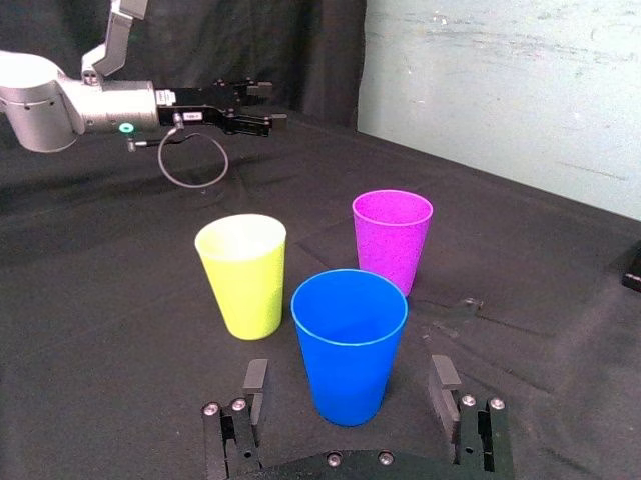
Query: Determine the length of the blue cup located at (349, 345). [centimeters]
Result: 9.3 centimetres.
Query: Grasp planning: width of the yellow-green cup located at (241, 275)? [centimeters]
Result: 5.3 centimetres.
Query: The blue cup located at (349, 345) — how wide is it in reality? [centimeters]
Result: 5.6 centimetres.
Query: Using depth, how far is the yellow-green cup located at (241, 275) from the blue cup located at (349, 345)? [centimeters]
Result: 10.3 centimetres.
Query: Longest visible extent of the yellow-green cup located at (241, 275)? [centimeters]
Result: 9.6 centimetres.
